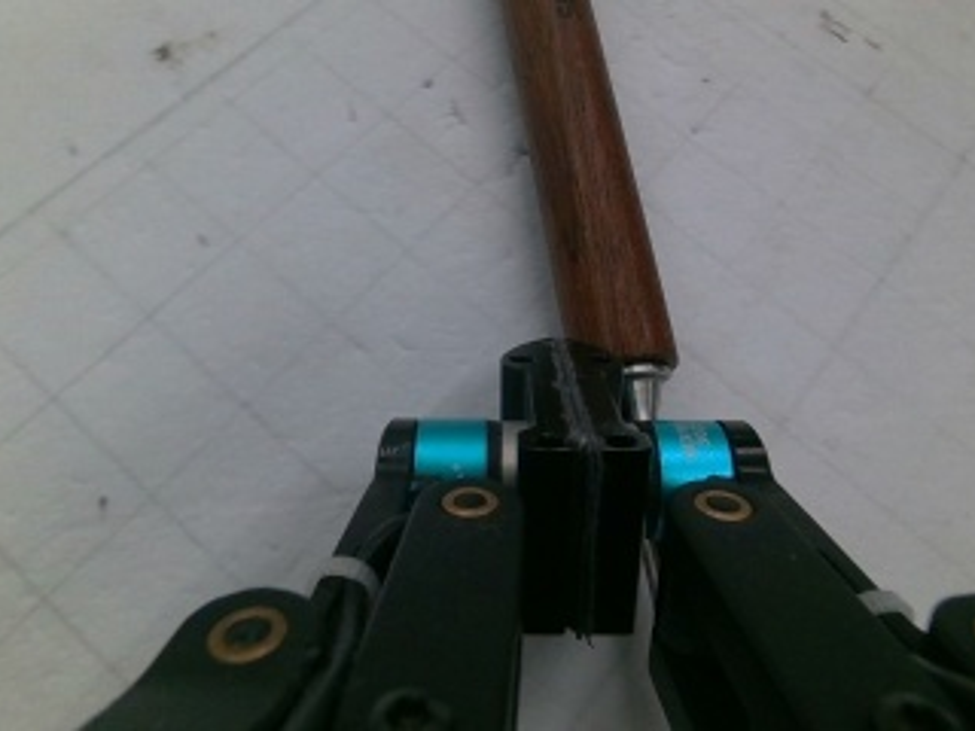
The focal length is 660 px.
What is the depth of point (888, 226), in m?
0.133
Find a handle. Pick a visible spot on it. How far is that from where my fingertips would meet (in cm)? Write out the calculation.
Where the fingertips would meet: pixel (550, 402), depth ~ 11.2 cm
Handle: pixel (595, 229), depth ~ 9.3 cm
Forward = object depth - fingertip depth = 9.3 - 11.2 = -1.9 cm
Right of the fingertips ~ 0.5 cm
Down from the fingertips ~ -2.5 cm
Straight-line distance = sqrt(forward**2 + right**2 + down**2) = sqrt((-1.9)**2 + 0.5**2 + (-2.5)**2) = 3.2 cm
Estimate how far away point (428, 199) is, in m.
0.124
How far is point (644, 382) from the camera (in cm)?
9.0
